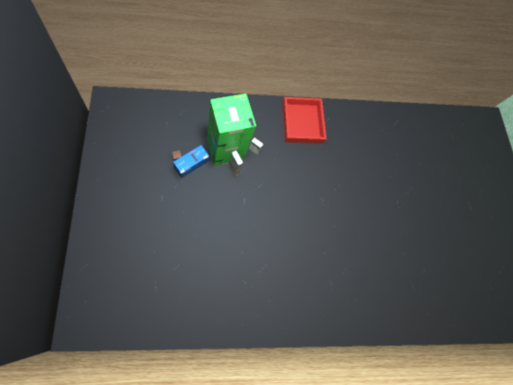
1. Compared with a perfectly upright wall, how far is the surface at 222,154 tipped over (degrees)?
0
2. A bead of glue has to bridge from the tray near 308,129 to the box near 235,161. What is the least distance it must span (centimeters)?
20
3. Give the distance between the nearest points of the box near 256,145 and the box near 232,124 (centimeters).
3
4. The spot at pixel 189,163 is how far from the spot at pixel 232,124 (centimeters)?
23
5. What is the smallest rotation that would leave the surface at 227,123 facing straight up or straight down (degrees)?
0
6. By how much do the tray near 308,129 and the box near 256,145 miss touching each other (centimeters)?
9
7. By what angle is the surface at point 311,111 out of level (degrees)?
1
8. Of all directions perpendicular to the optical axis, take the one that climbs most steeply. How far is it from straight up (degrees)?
70
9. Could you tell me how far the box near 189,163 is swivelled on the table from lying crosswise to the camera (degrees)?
37
